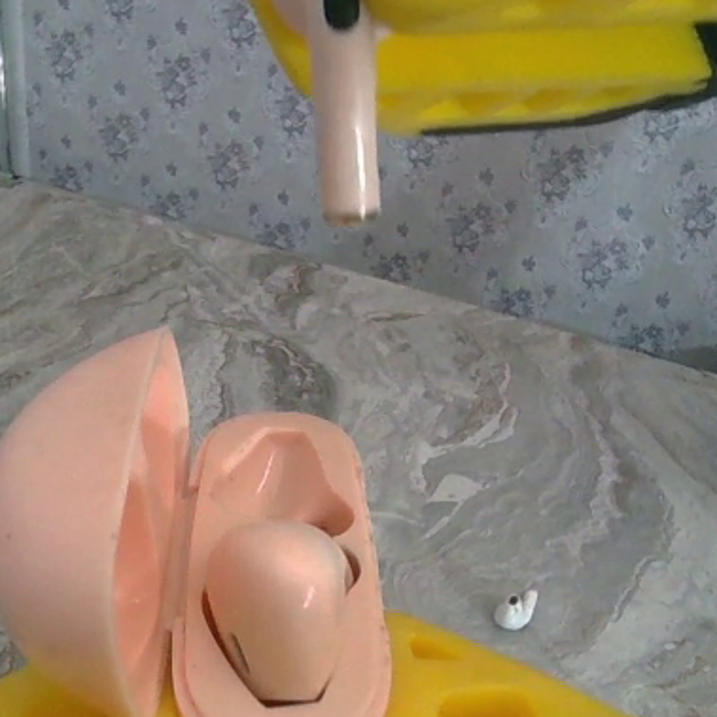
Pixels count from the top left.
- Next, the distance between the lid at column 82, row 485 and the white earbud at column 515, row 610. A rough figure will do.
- 13 in
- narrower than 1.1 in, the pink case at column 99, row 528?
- no
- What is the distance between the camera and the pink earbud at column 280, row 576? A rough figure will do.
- 2 in
